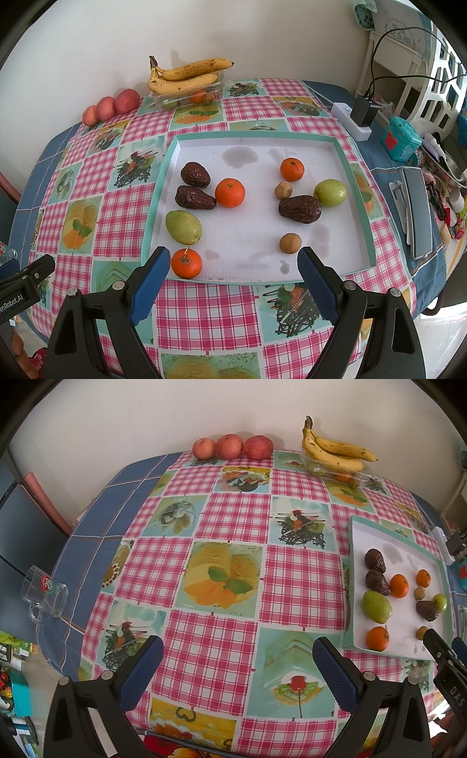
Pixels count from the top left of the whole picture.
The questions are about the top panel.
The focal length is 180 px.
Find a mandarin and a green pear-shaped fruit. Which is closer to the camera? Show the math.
Mandarin: pixel (230, 193), depth ~ 22.5 cm
Green pear-shaped fruit: pixel (184, 227), depth ~ 19.9 cm
Depths: 19.9 < 22.5
Closer to the camera: green pear-shaped fruit
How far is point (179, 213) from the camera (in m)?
0.210
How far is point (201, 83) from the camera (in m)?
0.350
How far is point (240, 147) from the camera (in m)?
0.308
